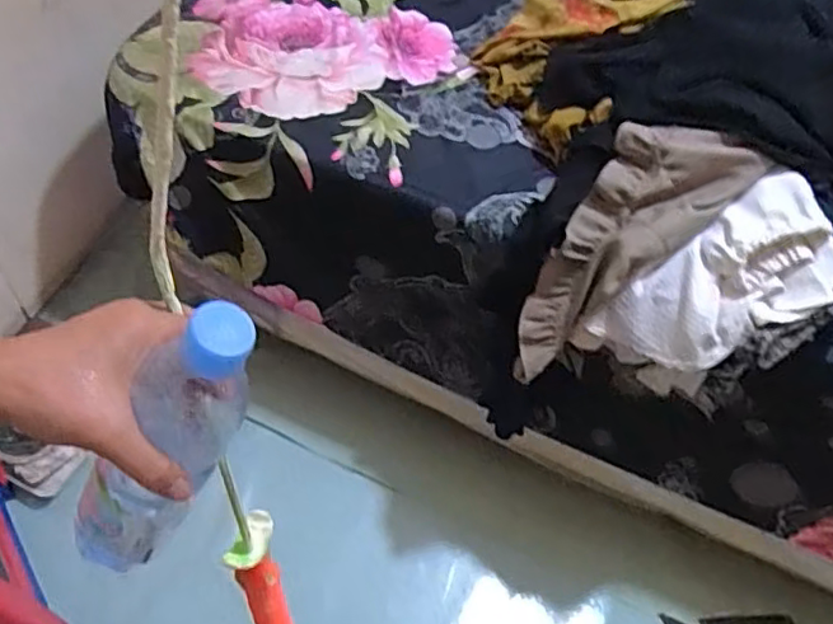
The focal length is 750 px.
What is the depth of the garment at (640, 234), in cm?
87.9
